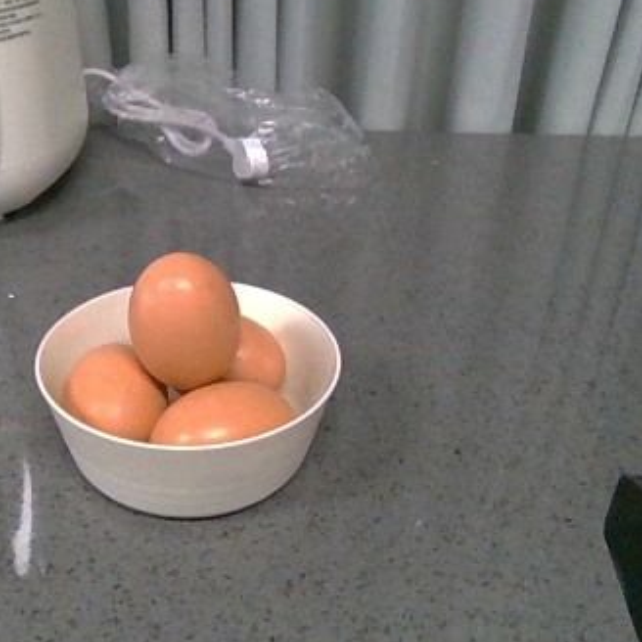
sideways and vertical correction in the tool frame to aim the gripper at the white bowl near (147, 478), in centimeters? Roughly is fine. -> left: 3 / down: 12
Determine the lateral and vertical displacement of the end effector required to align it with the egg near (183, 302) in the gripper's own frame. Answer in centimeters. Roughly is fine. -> left: 2 / down: 6
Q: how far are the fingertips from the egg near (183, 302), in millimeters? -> 185
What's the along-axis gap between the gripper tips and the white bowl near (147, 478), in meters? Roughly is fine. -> 0.14
